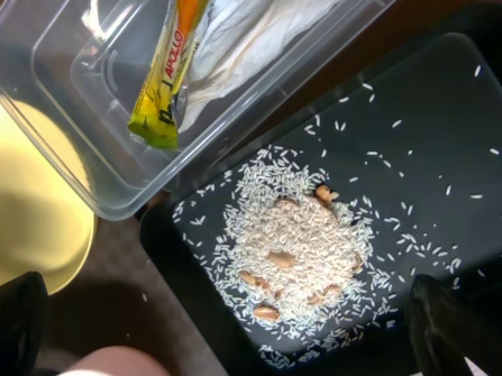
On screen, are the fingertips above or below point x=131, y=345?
above

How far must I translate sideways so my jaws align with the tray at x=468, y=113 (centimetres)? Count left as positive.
-15.8

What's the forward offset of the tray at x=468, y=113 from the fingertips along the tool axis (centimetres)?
15.7

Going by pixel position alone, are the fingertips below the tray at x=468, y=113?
yes

